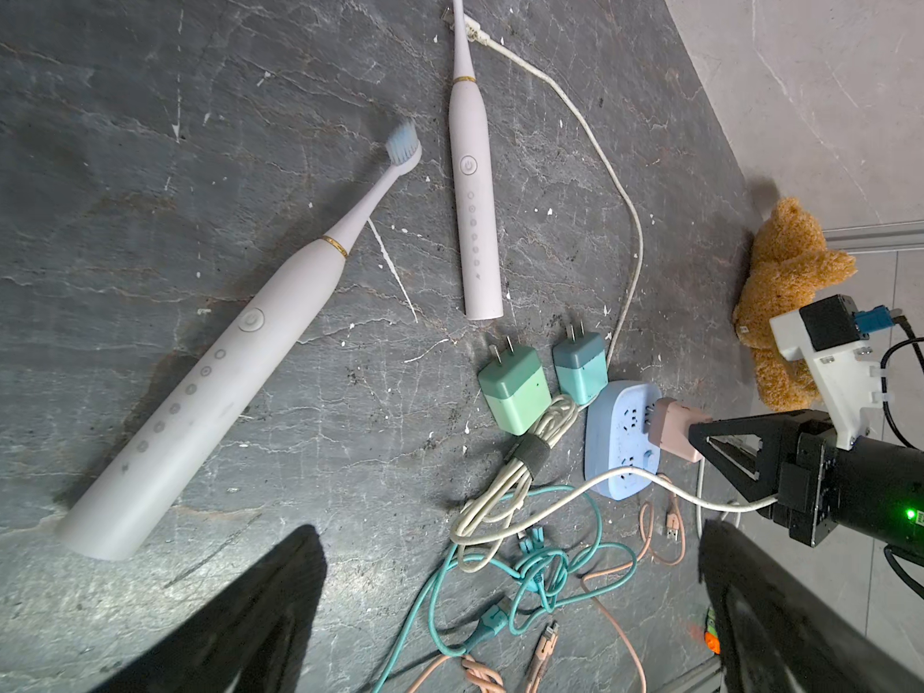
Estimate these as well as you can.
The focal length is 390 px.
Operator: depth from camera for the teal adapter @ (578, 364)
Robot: 0.306 m
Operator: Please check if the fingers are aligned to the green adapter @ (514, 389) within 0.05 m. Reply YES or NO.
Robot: NO
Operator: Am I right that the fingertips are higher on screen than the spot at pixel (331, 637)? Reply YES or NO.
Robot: YES
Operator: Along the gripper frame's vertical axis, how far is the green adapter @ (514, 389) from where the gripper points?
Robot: down: 0.060 m
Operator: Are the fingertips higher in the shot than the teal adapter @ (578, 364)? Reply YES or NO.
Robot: NO
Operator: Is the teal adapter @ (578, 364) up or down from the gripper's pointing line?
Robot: down
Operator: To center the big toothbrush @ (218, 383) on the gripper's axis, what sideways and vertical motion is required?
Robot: left: 0.117 m and up: 0.002 m
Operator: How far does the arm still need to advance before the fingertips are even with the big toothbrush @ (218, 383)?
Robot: 0.065 m
